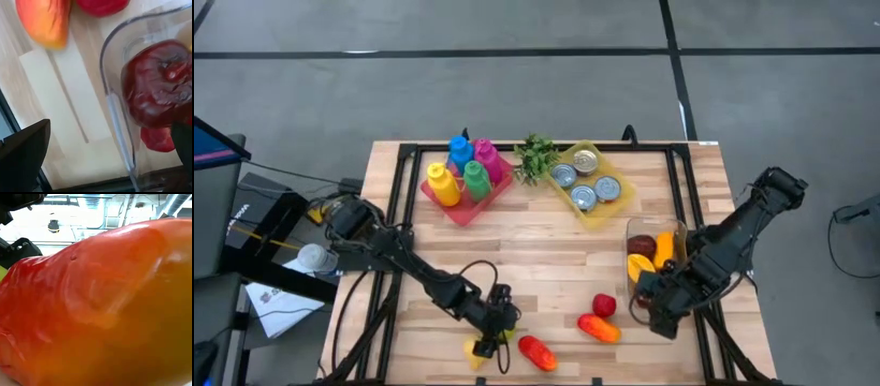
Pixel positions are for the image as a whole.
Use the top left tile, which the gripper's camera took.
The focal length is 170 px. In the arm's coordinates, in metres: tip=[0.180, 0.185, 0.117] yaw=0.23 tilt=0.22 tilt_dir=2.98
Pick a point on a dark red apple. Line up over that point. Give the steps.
Dark red apple: at (167, 83)
Where the gripper would land: (123, 85)
Error right in the image ≈ 0.036 m
Error up in the image ≈ 0.023 m
Image right, in the arm's axes = (cos(yaw), sin(yaw)) = (cos(0.23), sin(0.23)) = (0.974, 0.228)
Image up, in the arm's axes = (-sin(yaw), cos(yaw)) = (-0.228, 0.974)
Move = error right * image right + error up * image up = 0.036 * (0.974, 0.228) + 0.023 * (-0.228, 0.974) = (0.030, 0.031) m
Target = tip + move = (0.180, 0.185) + (0.030, 0.031) = (0.210, 0.216) m
Distance to move = sqrt(0.030^2 + 0.031^2) = 0.043 m
Already lined up (within 0.02 m)? 0.043 >= 0.02, so no
